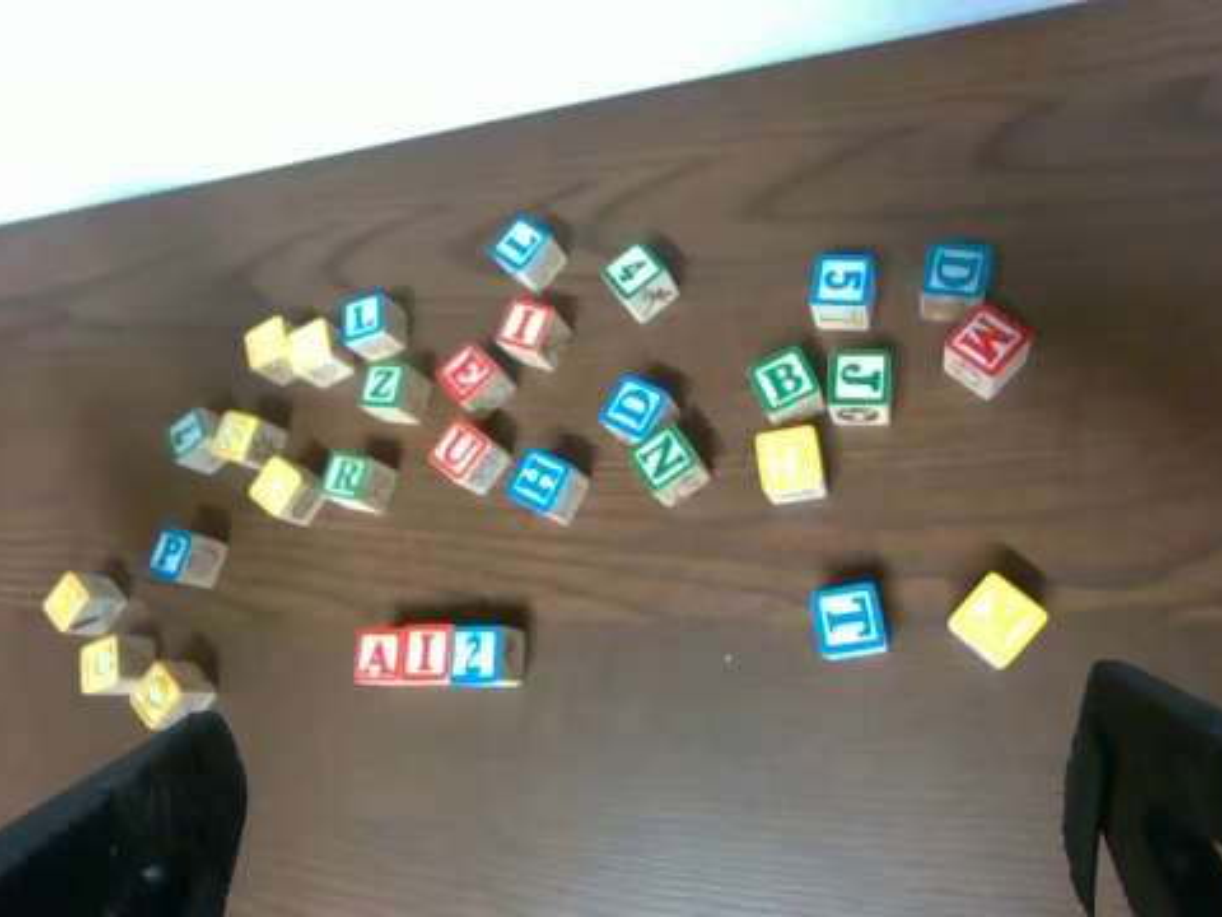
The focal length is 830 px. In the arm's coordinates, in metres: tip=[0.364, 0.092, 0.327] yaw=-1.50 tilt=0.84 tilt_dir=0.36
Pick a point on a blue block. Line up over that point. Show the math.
Blue block: at (851, 632)
Going straight down, the gripper lands at: (847, 772)
Offset right in the image: about 0.009 m
Offset up in the image: about 0.060 m
Image right, in the arm's axes = (cos(yaw), sin(yaw)) = (cos(-1.50), sin(-1.50)) = (0.071, -0.997)
Image up, in the arm's axes = (-sin(yaw), cos(yaw)) = (0.997, 0.071)
Move = offset right * image right + offset up * image up = 0.009 * (0.071, -0.997) + 0.060 * (0.997, 0.071) = (0.060, -0.005) m
New position = tip + move = (0.364, 0.092) + (0.060, -0.005) = (0.424, 0.087) m
Length of the move = sqrt(0.060^2 + (-0.005)^2) = 0.060 m
Already lined up (within 0.02 m)? 0.060 >= 0.02, so no
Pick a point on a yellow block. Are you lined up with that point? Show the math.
Yellow block: at (787, 447)
Going straight down, the gripper lands at: (847, 772)
Offset right in the image: about -0.013 m
Offset up in the image: about 0.153 m
Image right, in the arm's axes = (cos(yaw), sin(yaw)) = (cos(-1.50), sin(-1.50)) = (0.071, -0.997)
Image up, in the arm's axes = (-sin(yaw), cos(yaw)) = (0.997, 0.071)
Move = offset right * image right + offset up * image up = -0.013 * (0.071, -0.997) + 0.153 * (0.997, 0.071) = (0.152, 0.024) m
New position = tip + move = (0.364, 0.092) + (0.152, 0.024) = (0.516, 0.116) m
Length of the move = sqrt(0.152^2 + 0.024^2) = 0.154 m
Lined up (within 0.02 m)? 0.154 >= 0.02, so no
